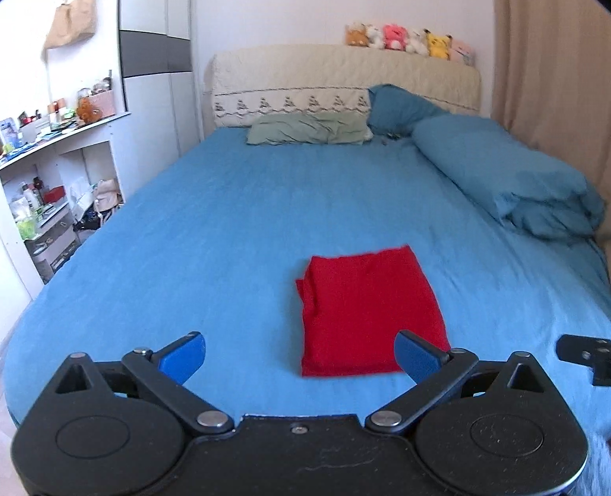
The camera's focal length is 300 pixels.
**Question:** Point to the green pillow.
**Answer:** column 307, row 130

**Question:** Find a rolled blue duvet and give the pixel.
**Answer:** column 508, row 175

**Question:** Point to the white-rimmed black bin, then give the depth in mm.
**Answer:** I don't see the white-rimmed black bin anywhere in the frame.

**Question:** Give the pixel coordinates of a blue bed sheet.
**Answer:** column 224, row 230

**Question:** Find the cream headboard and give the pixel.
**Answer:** column 342, row 81

